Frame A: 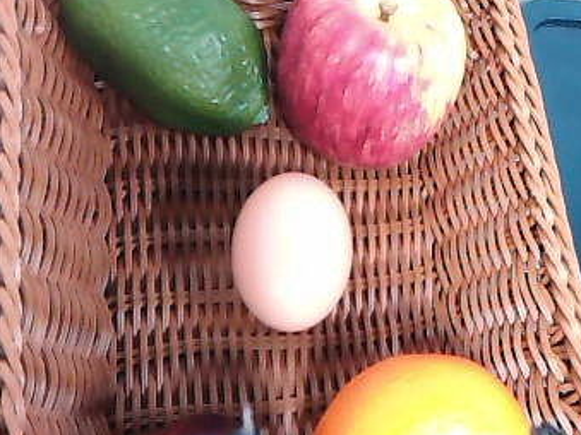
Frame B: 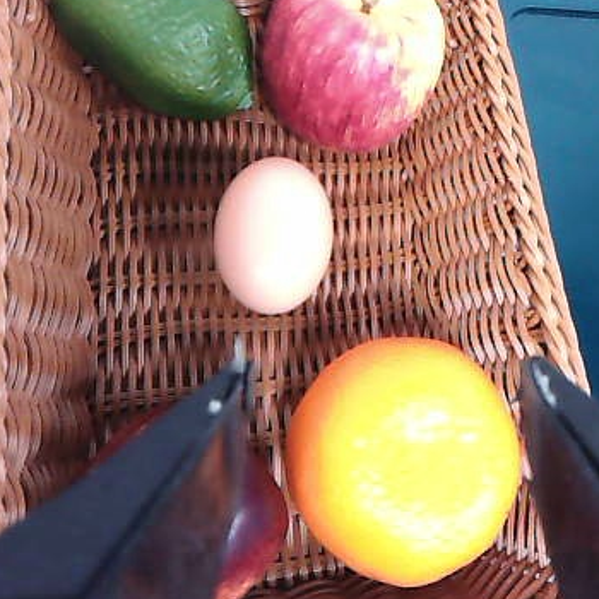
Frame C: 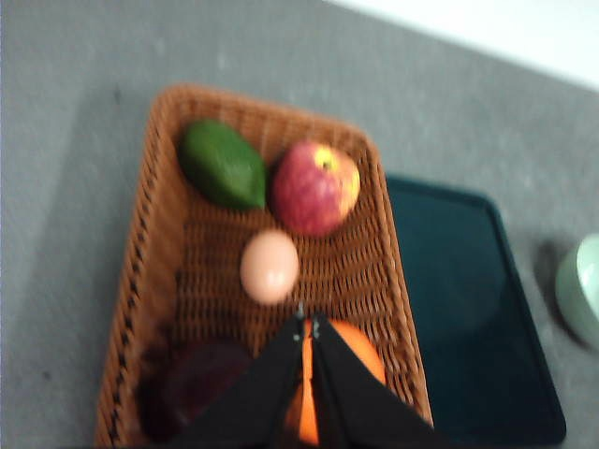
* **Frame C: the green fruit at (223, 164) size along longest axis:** 86 millimetres.
